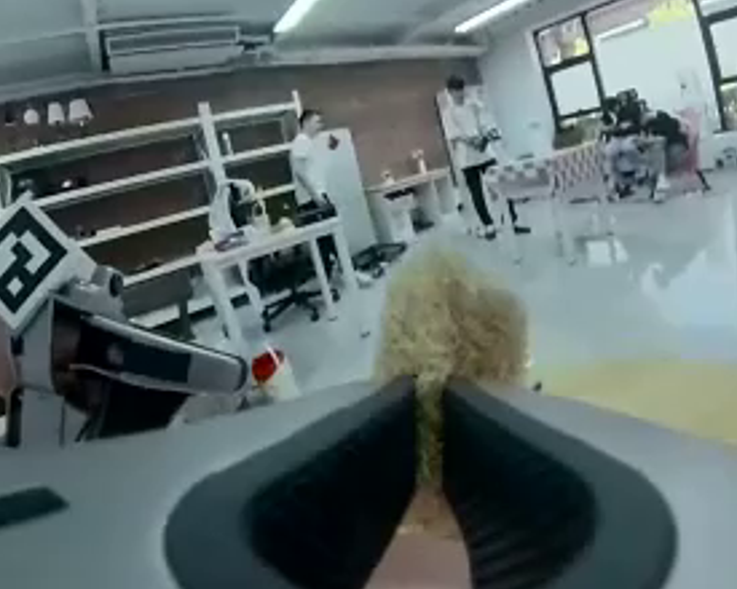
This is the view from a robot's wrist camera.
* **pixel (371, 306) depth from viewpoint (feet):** 10.7
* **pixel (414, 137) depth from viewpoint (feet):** 16.9
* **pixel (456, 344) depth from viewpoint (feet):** 0.4
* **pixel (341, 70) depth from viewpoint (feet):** 15.3
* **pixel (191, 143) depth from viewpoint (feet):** 12.7
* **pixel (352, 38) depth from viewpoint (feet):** 15.0
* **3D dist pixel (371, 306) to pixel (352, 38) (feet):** 11.9
